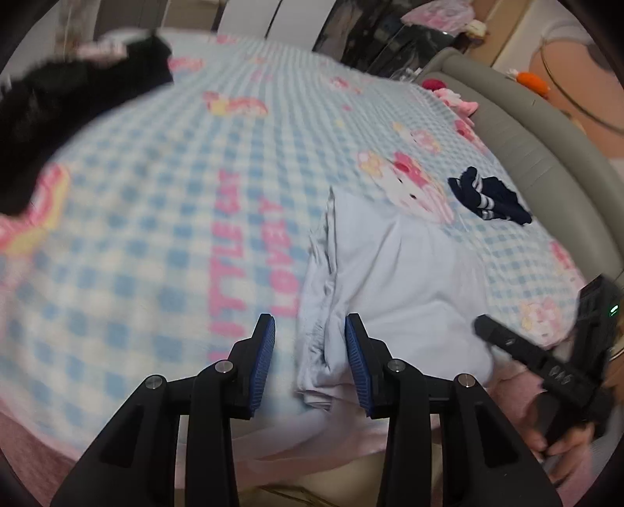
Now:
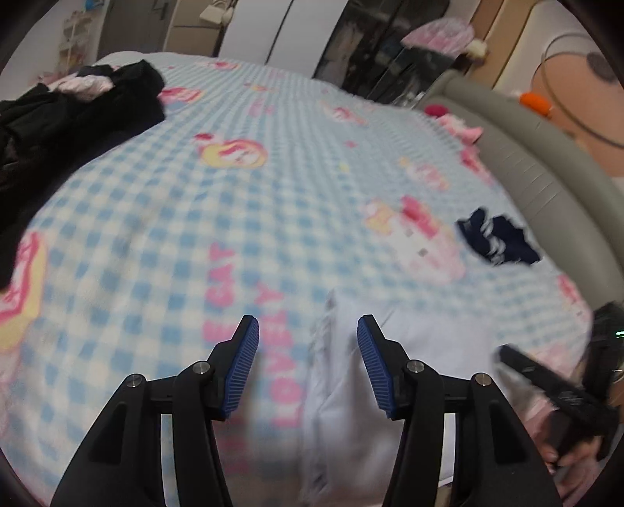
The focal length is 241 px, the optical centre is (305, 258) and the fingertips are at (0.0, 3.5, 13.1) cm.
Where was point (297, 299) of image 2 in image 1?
[296, 214]
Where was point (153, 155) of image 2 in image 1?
[165, 106]
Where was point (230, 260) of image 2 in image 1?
[236, 180]
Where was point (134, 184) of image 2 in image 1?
[149, 127]
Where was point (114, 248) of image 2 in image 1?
[131, 172]
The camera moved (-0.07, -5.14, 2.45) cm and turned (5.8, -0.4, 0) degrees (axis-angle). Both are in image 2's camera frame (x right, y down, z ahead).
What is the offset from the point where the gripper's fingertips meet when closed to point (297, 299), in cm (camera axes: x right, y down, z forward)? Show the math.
In image 1: (296, 214)
Lens distortion: small
Without the rotation = (296, 214) rotated by (-5.8, 0.4, 0) degrees = (298, 239)
Parallax in y = 239 - 299 = -60 px
Pixels from centre = 239 - 258 = -19 px
Depth = (focal length * move down - pixels from centre * move ahead) / parallax = (241 * (-5.14) - (-19) * 2.45) / (-60) = (-1238.74 - (-46.55)) / (-60) = -1192.19 / (-60) = 19.9 cm
Right of the camera = (x - centre x) * depth / focal length = (297 - 305) * 19.9 / 241 = -0.7 cm
Down from the camera = (y - centre y) * depth / focal length = (299 - 258) * 19.9 / 241 = 3.4 cm
From the fingertips = (right, down, depth) - fingertips = (-0.7, 3.4, 19.9) - (0.0, 3.5, 13.1) = (-0.7, -0.1, 6.8) cm
Is that point where the fingertips would close? no
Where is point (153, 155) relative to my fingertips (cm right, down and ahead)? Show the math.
In image 1: (165, 106)
Lens distortion: too large to triangulate
Depth ≈ 22.9 cm
Right of the camera ≈ -18.4 cm
Down from the camera ≈ -12.5 cm
From the fingertips = (right, down, depth) - fingertips = (-18.4, -12.5, 22.9) - (0.0, 3.5, 13.1) = (-18.4, -16.0, 9.8) cm
Is that point where the fingertips would close? no
